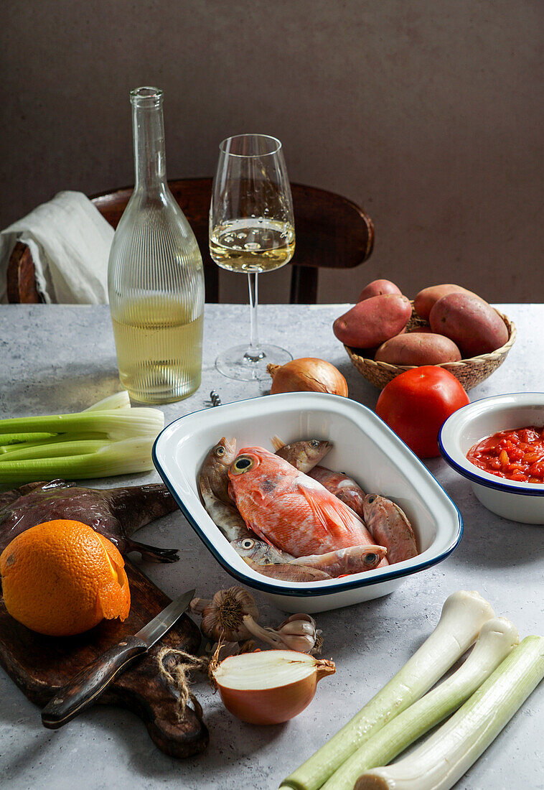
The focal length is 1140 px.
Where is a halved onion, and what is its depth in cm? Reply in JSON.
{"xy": [270, 684], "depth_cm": 76.9}
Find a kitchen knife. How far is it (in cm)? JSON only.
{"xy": [110, 666], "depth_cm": 78.7}
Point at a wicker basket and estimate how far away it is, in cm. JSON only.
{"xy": [458, 369], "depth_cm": 107.8}
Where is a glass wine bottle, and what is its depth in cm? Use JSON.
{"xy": [155, 275], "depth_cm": 109.6}
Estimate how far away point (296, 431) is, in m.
0.998
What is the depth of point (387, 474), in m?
0.923
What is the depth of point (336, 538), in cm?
87.0
